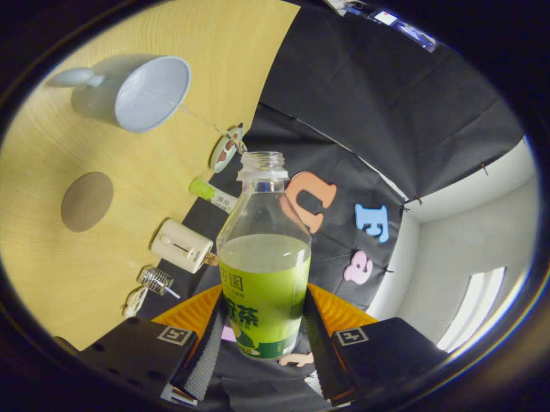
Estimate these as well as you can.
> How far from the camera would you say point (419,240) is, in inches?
approximately 62.2 inches
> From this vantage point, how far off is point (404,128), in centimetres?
approximately 79.5 centimetres
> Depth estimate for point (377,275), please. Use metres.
approximately 1.097 metres
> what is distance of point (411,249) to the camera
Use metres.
approximately 1.479 metres
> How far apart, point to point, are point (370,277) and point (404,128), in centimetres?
approximately 113.5 centimetres
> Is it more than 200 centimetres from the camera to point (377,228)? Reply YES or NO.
NO
